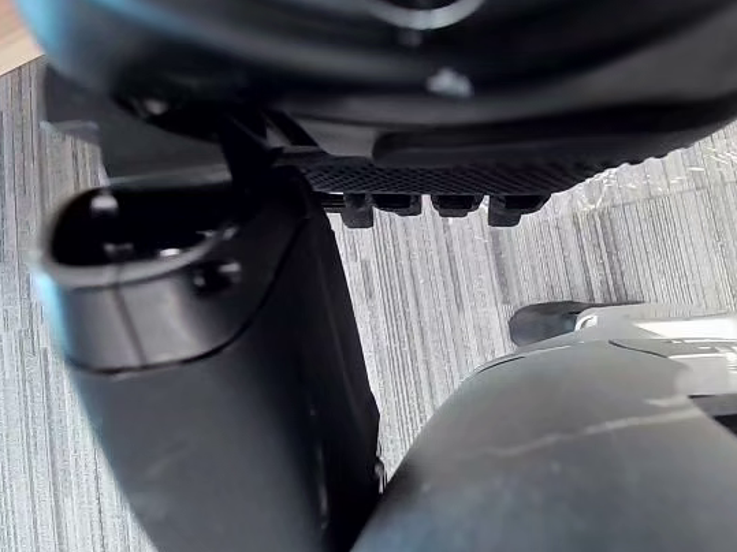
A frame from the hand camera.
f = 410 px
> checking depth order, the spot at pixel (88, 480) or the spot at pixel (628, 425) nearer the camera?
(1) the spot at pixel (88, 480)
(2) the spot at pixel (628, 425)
2
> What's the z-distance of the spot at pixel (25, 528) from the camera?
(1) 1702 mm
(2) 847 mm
2
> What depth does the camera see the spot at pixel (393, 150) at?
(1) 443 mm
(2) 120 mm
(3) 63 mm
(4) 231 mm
3
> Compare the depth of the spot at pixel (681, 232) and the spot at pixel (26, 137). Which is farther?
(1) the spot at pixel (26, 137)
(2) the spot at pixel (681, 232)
1
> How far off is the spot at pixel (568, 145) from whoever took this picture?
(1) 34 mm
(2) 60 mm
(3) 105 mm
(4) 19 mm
2
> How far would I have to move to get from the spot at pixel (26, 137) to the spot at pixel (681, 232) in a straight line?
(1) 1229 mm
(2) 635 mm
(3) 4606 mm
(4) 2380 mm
1
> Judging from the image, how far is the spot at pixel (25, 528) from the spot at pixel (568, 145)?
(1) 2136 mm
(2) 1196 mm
2
